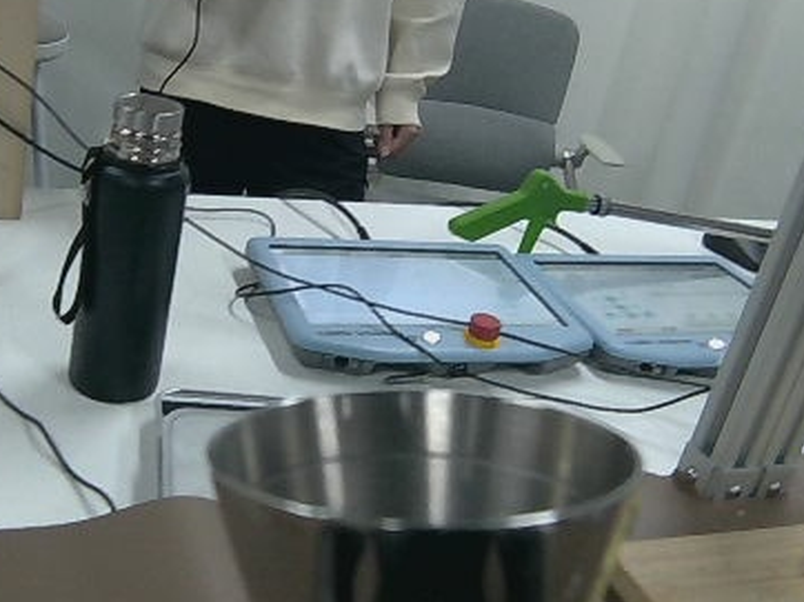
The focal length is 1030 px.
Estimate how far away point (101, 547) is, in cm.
48.1
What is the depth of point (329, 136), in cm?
146.7
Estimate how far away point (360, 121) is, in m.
1.478
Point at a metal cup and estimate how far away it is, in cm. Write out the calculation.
Pixel: (423, 538)
Opposite edges: (247, 587), (603, 587)
Apparent span = 603 - 247 = 356 px
Real span ≈ 7.0 cm
Depth = focal length · real span / apparent span = 1030 · 7.0 / 356 = 20.3 cm
